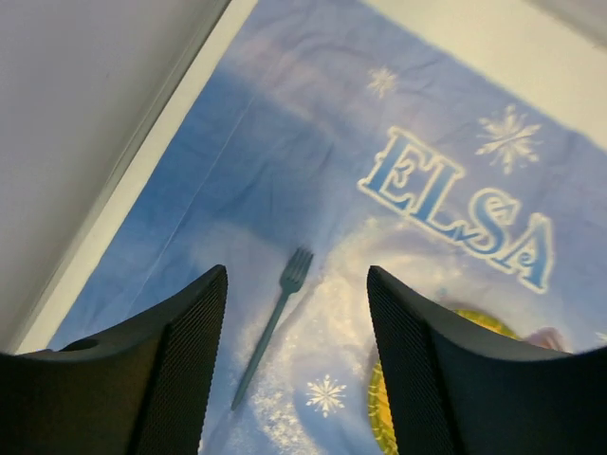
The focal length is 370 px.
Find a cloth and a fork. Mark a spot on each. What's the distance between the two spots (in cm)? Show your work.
Cloth: pixel (338, 137), depth ≈ 38.8 cm
Fork: pixel (298, 265), depth ≈ 37.9 cm
Gap in the image plane ≈ 13.9 cm
Depth gap = 38.8 − 37.9 = 0.9 cm
Straight-line distance = √(gap in the image plane² + depth gap²) = √(13.9² + 0.9²) = 13.9 cm
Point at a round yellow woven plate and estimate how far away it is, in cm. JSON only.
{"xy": [380, 416], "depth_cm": 36.6}
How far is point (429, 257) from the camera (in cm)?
38.8
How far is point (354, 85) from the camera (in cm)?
39.1
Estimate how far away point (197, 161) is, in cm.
37.9
